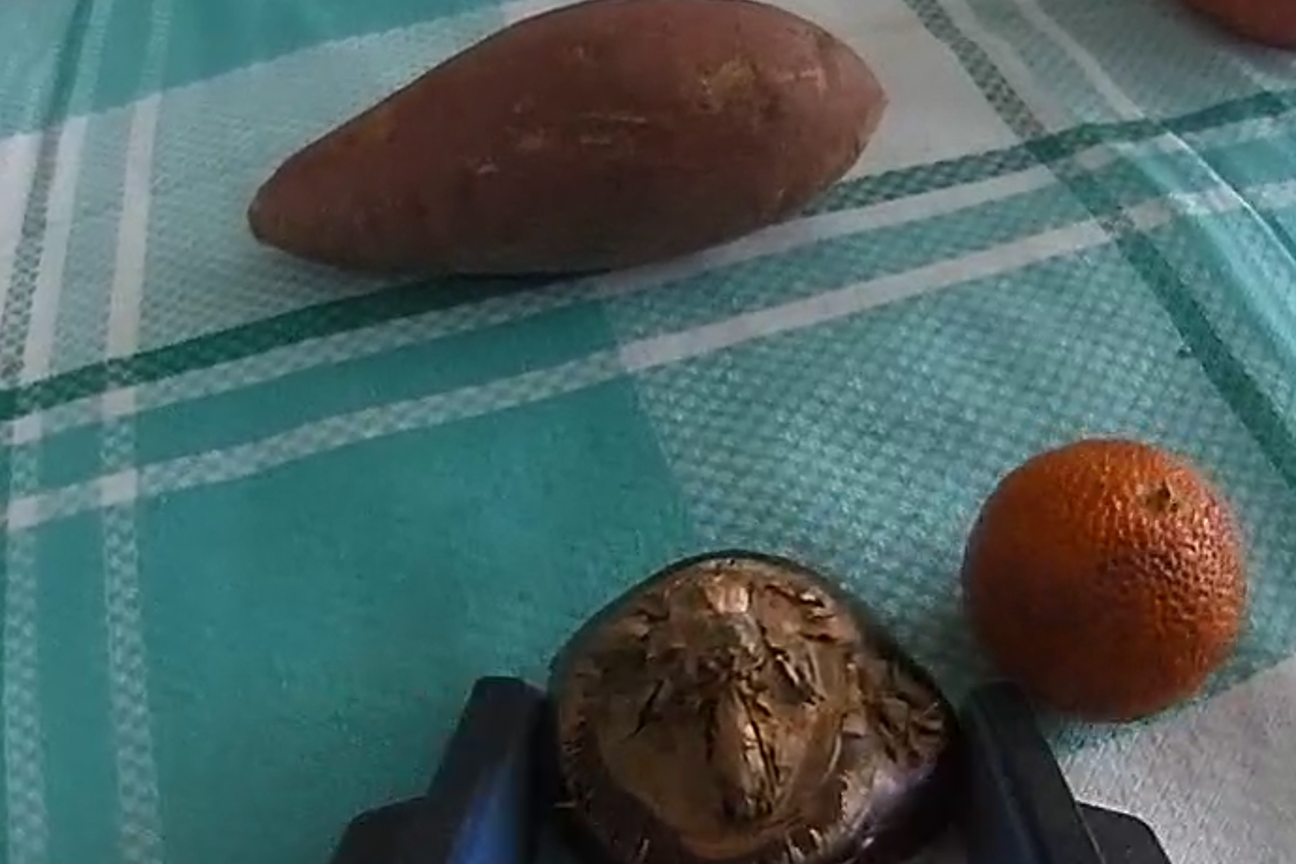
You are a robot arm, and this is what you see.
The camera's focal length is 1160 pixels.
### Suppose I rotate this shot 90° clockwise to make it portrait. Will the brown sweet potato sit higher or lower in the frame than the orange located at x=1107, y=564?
higher

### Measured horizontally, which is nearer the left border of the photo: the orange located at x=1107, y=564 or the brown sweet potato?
the brown sweet potato

